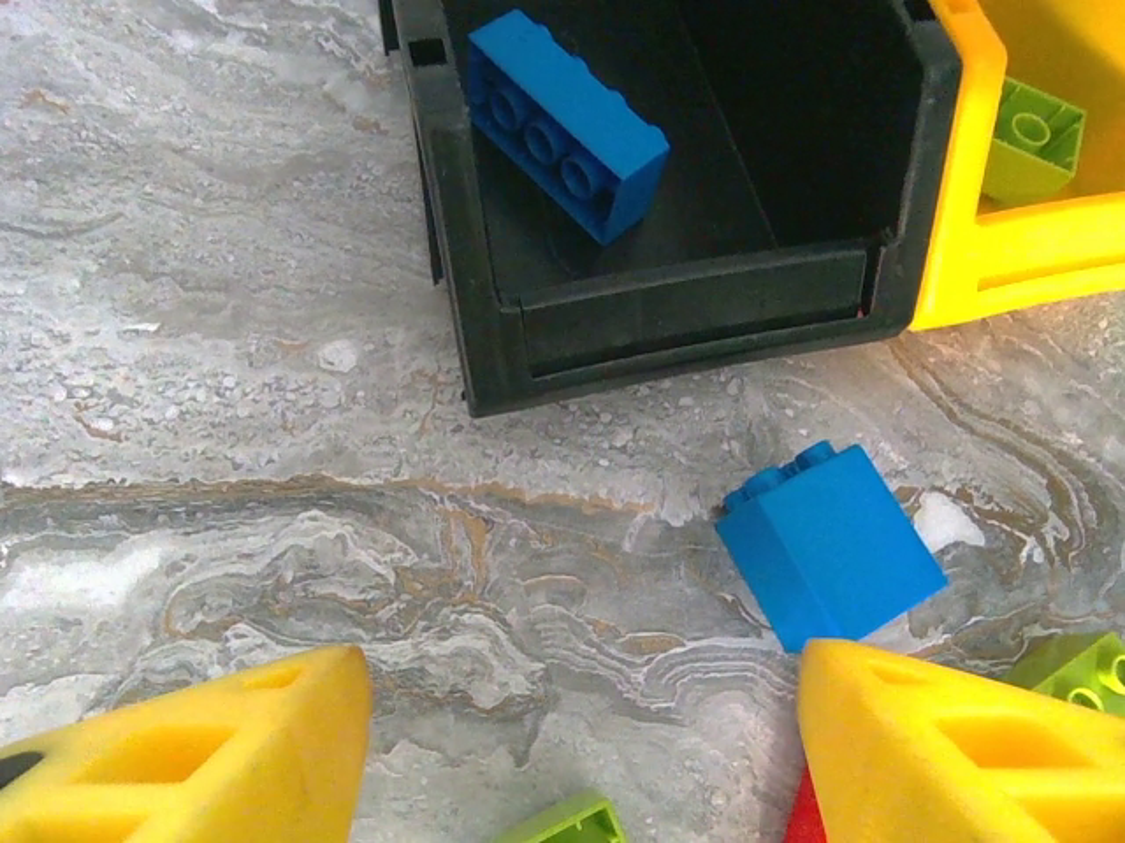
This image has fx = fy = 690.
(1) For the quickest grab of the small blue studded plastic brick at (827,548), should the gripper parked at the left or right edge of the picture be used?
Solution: right
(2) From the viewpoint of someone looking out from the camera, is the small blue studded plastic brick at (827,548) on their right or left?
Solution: right
